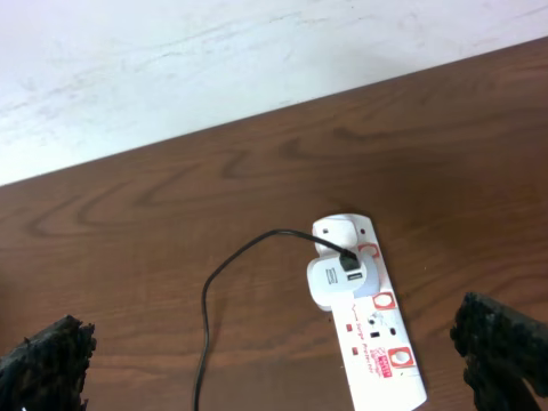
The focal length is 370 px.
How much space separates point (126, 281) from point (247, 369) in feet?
0.67

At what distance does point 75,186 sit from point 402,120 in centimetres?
50.9

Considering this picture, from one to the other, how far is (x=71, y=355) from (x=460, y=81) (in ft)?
1.84

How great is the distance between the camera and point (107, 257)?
0.51 m

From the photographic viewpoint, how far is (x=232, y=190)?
0.51 m

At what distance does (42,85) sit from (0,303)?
317mm

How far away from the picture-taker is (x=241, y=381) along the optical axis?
39.3 cm

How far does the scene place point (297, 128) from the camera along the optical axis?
0.54 meters

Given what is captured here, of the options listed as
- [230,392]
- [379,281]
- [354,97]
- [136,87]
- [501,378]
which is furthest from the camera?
[354,97]

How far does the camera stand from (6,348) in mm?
477

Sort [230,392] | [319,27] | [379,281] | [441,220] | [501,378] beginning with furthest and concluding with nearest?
[319,27]
[441,220]
[230,392]
[379,281]
[501,378]

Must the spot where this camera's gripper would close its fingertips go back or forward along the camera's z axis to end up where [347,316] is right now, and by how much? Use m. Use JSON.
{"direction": "forward", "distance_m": 0.280}

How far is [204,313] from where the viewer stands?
437 millimetres

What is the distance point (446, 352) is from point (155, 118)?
47.6 centimetres

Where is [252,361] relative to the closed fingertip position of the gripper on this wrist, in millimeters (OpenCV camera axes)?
(-18, 134, 305)

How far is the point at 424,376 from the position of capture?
359 mm

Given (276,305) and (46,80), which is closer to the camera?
(276,305)

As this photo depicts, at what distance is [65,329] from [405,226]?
1.321 ft

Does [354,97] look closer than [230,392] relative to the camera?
No

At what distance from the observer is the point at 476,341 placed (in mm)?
85

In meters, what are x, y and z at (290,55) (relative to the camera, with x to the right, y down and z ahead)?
(0.021, -0.197, 0.485)

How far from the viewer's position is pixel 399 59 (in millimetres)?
518

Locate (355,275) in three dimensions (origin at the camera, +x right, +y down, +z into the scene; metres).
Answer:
(0.078, 0.067, 0.359)

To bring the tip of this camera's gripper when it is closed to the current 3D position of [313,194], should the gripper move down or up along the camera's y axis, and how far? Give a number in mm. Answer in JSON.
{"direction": "up", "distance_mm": 48}

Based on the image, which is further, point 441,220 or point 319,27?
point 319,27

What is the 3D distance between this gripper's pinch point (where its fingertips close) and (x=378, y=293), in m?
0.31

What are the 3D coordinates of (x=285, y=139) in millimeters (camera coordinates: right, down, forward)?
(17, -94, 533)
